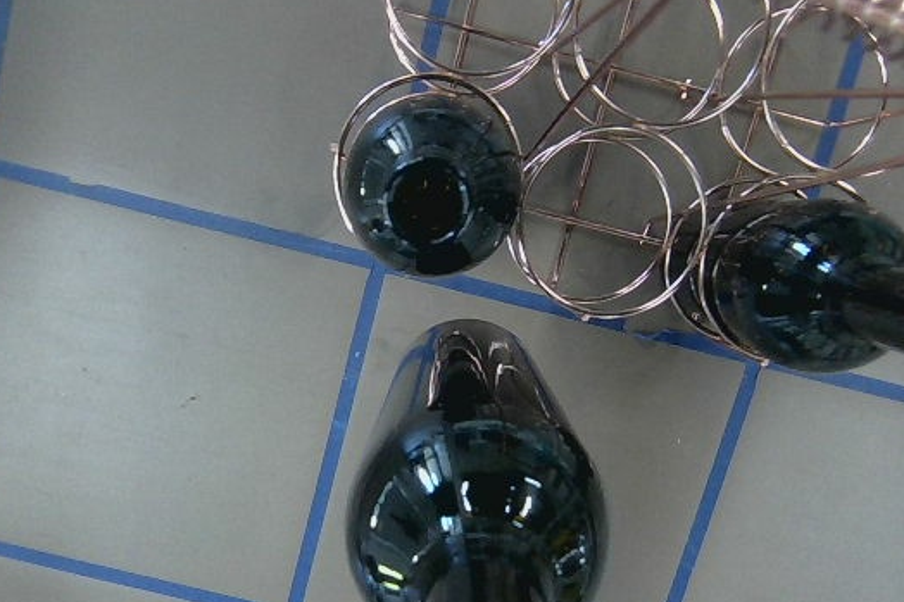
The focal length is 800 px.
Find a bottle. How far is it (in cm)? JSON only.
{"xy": [813, 283], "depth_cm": 30.3}
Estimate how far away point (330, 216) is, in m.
0.475
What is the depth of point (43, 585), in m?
0.522
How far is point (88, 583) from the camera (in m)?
0.521
